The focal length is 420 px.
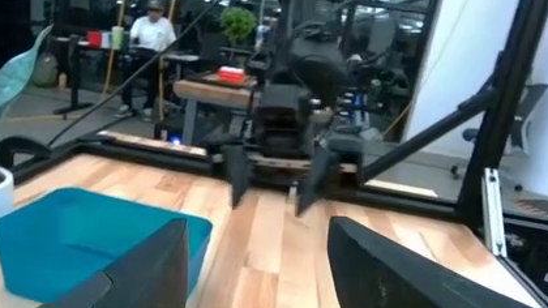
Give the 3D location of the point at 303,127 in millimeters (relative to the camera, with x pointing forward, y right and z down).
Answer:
(493, 32, -30)

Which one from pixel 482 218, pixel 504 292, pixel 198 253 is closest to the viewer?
pixel 198 253

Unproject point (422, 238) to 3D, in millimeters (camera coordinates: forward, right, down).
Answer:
(706, 235, 136)

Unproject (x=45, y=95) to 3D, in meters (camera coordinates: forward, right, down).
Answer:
(3.991, -2.290, -0.584)

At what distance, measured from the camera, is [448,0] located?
4284 mm

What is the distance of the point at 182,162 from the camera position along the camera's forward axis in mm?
794

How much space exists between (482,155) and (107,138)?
71.7 cm

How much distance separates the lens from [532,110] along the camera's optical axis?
464.9cm

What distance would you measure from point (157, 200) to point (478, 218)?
22.34 inches

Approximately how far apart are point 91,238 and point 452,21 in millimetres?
4519

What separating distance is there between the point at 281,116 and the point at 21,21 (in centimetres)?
469.7

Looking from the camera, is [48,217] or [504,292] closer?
[48,217]

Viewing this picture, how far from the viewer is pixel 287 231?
626 millimetres

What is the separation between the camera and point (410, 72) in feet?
14.730

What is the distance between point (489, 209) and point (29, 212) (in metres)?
0.701

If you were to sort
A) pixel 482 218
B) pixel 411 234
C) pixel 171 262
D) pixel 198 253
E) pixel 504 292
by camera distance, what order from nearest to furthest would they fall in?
pixel 171 262 < pixel 198 253 < pixel 504 292 < pixel 411 234 < pixel 482 218

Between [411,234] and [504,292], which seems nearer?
[504,292]

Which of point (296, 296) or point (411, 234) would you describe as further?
point (411, 234)

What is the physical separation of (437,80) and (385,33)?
0.702 meters

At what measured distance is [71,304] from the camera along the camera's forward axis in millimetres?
60

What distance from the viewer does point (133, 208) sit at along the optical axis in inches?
18.04

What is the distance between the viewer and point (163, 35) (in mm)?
3559

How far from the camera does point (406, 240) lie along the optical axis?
681 mm
